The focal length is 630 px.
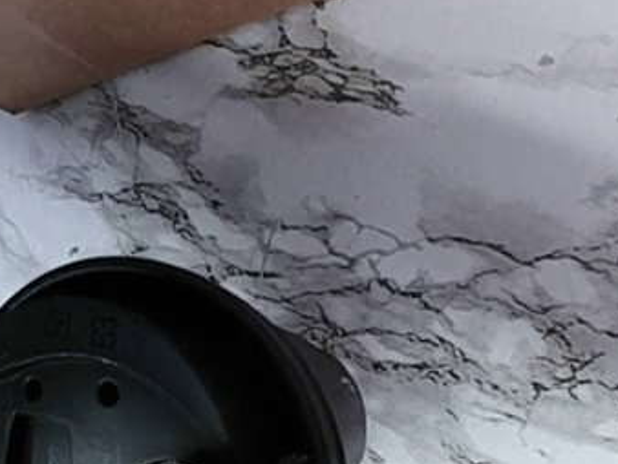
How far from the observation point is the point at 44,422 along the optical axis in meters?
0.104

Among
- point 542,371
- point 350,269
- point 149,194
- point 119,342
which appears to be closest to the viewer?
point 119,342

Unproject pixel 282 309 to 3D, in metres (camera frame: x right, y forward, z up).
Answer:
(-0.009, 0.223, -0.027)

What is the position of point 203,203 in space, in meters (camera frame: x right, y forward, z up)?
(-0.040, 0.238, 0.011)

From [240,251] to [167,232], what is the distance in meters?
0.032

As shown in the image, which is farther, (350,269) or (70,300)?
(350,269)

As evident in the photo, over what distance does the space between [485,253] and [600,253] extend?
0.131 ft

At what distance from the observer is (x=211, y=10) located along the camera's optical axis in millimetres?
231

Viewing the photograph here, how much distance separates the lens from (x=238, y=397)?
101mm

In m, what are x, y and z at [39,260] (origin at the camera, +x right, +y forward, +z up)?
(-0.115, 0.254, -0.014)

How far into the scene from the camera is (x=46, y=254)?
0.831 feet

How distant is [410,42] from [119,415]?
0.579ft

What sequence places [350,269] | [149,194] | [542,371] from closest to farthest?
[542,371], [350,269], [149,194]

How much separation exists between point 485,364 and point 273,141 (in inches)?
4.37

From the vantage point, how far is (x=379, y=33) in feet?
0.757

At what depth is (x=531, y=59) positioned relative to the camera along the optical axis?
0.214 metres

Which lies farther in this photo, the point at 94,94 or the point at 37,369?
the point at 94,94

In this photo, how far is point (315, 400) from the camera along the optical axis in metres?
0.107

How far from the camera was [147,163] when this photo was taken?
24.8cm

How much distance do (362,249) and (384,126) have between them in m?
0.045

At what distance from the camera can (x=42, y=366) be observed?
106mm

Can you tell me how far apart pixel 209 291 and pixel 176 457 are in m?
0.031
